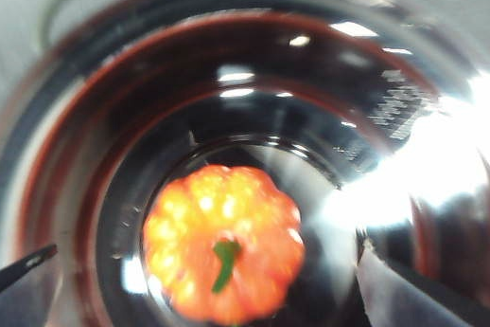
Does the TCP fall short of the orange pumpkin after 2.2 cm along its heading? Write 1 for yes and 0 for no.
1

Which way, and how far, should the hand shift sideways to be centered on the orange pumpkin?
0.7 cm right

